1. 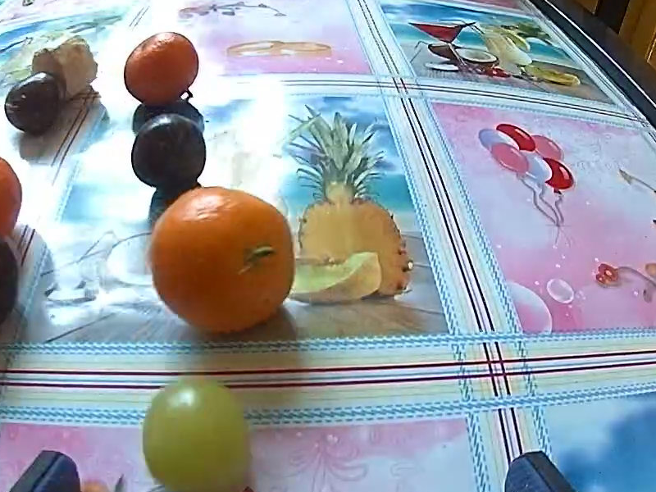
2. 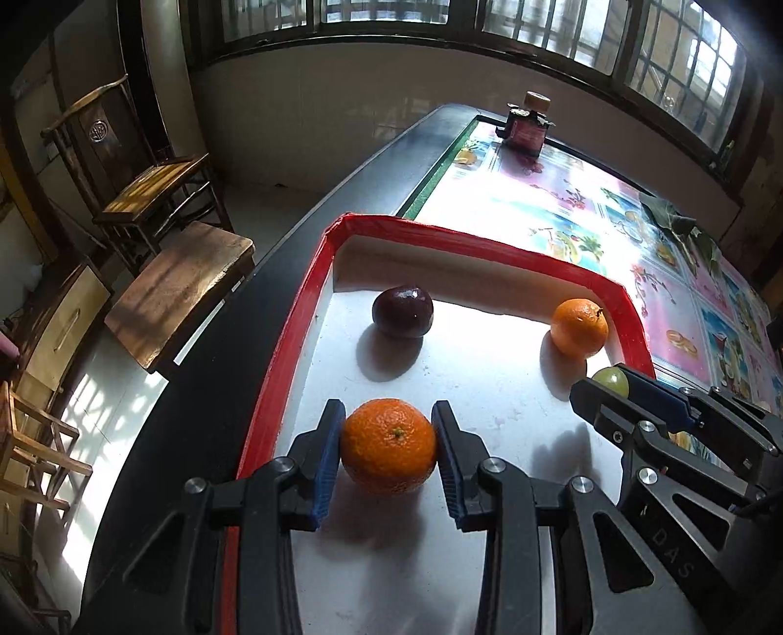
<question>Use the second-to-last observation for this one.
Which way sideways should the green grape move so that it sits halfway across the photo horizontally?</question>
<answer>right</answer>
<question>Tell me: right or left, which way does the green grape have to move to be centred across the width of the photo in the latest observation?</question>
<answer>left</answer>
